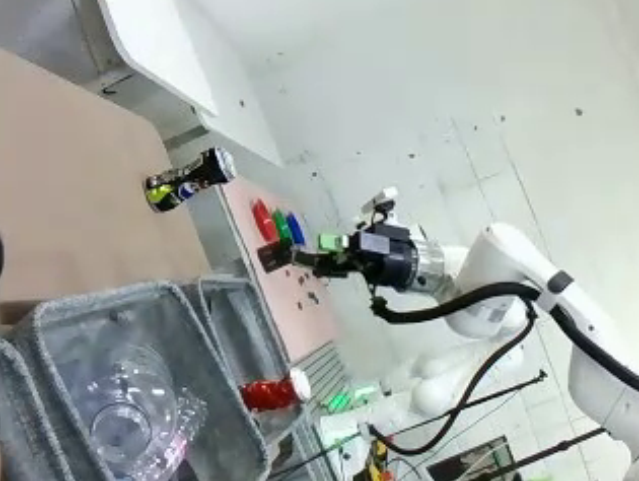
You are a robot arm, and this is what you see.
| point (607, 220) depth | 3.17 metres. |
| straight-line distance point (388, 23) to point (607, 220) | 1.36 metres. |
| depth of point (510, 419) | 3.09 metres. |
| Euclidean distance point (31, 171) to point (337, 108) | 2.79 metres. |
| point (388, 23) z distance from camera | 3.40 metres. |
| point (637, 100) range from camera | 3.14 metres. |
| point (31, 171) z-depth | 0.73 metres. |
| point (605, 242) depth (from camera) | 3.18 metres. |
